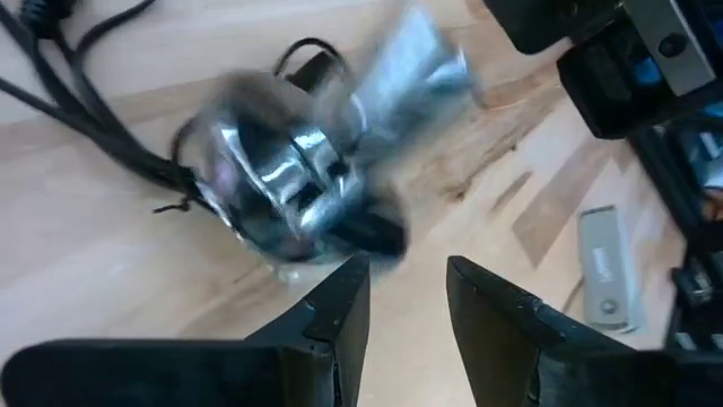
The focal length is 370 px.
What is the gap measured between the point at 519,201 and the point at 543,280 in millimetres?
72

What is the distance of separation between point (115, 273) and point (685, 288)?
61.8 centimetres

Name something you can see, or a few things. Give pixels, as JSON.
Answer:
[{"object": "black cord", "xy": [160, 169]}]

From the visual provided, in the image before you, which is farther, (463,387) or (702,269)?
(702,269)

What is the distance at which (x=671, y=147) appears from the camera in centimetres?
55.1

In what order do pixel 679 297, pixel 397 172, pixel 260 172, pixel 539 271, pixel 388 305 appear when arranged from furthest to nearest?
pixel 679 297, pixel 539 271, pixel 397 172, pixel 388 305, pixel 260 172

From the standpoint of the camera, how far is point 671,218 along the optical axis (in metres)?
0.535

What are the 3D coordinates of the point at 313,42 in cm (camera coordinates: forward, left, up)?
(25.2, 3.5, 11.4)

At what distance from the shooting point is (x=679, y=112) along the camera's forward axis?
0.349 feet

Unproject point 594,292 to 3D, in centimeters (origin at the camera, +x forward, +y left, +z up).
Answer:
(33.8, -21.5, -7.9)

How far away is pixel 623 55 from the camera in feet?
0.371

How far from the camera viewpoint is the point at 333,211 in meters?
0.162

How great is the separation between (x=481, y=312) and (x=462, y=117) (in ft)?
0.898

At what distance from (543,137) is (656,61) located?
312 millimetres

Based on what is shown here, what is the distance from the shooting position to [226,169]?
13.9 cm

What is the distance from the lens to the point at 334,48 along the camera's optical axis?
0.262 m

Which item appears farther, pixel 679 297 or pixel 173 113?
pixel 679 297

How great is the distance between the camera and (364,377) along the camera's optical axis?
0.200 metres
